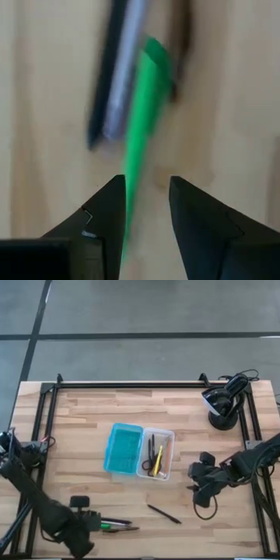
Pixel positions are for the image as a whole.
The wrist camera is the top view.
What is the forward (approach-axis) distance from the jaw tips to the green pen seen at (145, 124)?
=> I'd say 4.6 cm.
